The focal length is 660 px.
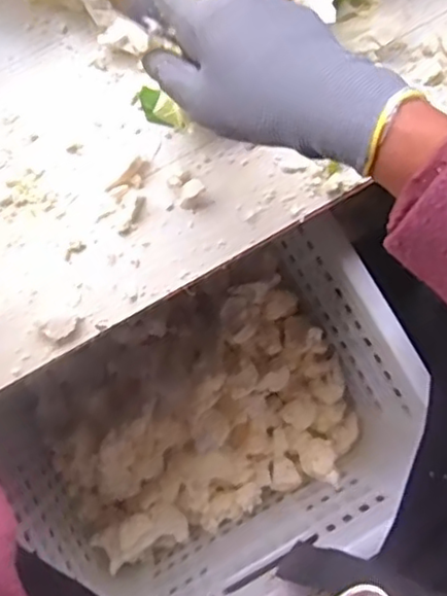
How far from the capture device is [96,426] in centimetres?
71.5

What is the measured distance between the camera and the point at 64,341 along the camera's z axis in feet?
1.476

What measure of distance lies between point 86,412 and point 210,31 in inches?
19.33

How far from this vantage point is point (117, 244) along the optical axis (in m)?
0.462

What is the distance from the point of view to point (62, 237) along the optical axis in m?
0.458

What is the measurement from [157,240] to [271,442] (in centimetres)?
33.0

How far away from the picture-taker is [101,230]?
461mm

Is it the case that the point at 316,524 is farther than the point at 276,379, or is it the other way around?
the point at 276,379

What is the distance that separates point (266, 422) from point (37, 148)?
15.25 inches

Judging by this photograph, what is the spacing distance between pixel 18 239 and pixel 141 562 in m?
0.445

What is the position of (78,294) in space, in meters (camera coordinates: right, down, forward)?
(-0.101, -0.003, 0.455)

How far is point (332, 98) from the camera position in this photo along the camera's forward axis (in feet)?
1.016

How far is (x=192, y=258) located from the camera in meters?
0.466

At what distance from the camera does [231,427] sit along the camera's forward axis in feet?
2.279

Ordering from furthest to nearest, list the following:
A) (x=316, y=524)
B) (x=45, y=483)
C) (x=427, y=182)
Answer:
1. (x=45, y=483)
2. (x=316, y=524)
3. (x=427, y=182)

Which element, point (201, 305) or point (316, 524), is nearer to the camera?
point (316, 524)

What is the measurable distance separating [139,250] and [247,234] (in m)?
0.078

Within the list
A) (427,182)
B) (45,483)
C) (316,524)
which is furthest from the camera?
(45,483)

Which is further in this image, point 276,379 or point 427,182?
point 276,379

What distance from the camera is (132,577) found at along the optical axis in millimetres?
722

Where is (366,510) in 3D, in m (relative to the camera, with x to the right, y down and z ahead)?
(0.116, 0.174, 0.576)

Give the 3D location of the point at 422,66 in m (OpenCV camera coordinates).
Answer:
(0.147, -0.173, 0.493)

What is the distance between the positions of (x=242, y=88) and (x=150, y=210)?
0.158 meters
